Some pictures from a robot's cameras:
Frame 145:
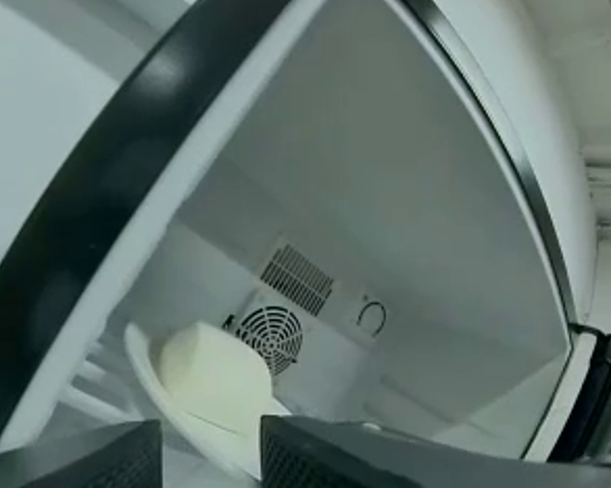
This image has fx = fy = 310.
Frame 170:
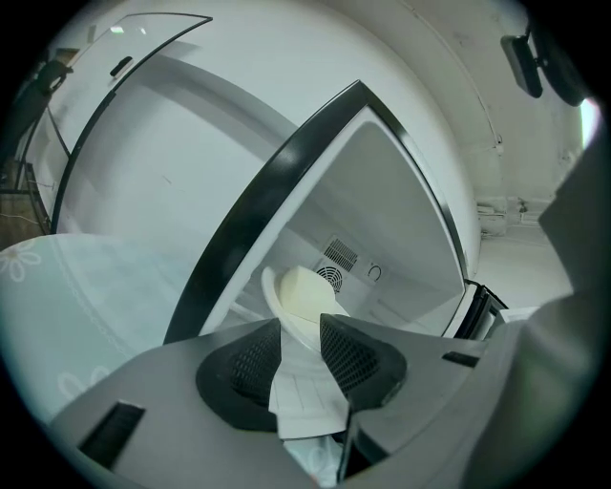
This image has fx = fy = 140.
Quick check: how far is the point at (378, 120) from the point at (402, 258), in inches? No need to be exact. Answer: 10
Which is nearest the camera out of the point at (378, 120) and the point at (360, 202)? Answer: point at (378, 120)
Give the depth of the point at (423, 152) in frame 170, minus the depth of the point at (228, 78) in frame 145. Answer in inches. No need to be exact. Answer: 26
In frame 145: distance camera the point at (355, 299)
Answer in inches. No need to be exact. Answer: 15
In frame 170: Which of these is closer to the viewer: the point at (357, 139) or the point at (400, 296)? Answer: point at (357, 139)
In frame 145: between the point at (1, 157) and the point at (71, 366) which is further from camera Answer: point at (1, 157)
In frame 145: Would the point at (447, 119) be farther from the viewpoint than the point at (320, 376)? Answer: No.
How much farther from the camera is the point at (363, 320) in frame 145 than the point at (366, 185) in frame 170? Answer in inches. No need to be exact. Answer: 9
